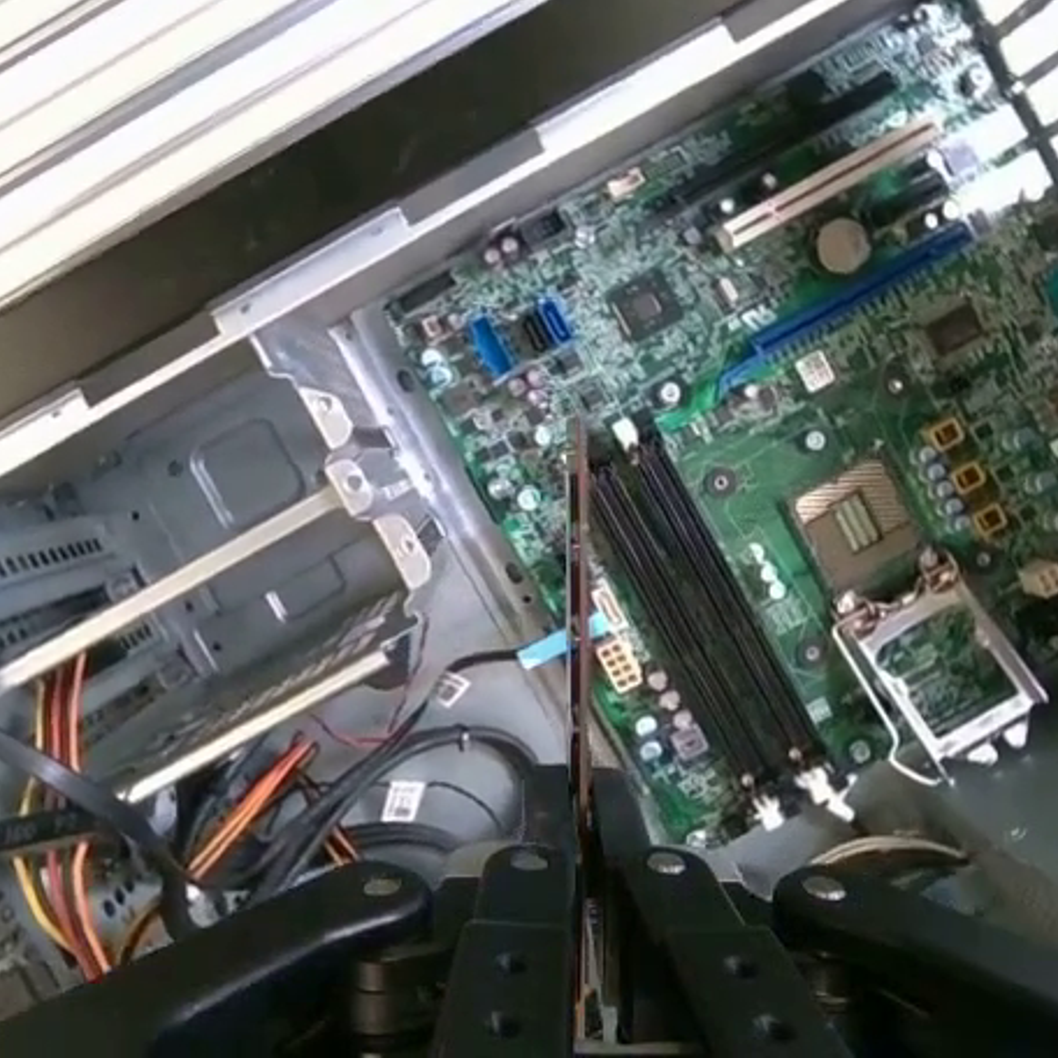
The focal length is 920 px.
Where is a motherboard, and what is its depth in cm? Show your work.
Pixel: (889, 460)
Edges: (694, 126), (1025, 736)
Apparent size = √((1025 - 694)² + (736 - 126)²) = 694 px
Real size ≈ 25.3 cm
Depth = focal length · real size / apparent size = 920 · 25.3 / 694 = 33.5 cm
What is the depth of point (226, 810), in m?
0.302
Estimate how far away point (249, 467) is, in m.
0.357
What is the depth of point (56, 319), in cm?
18.4
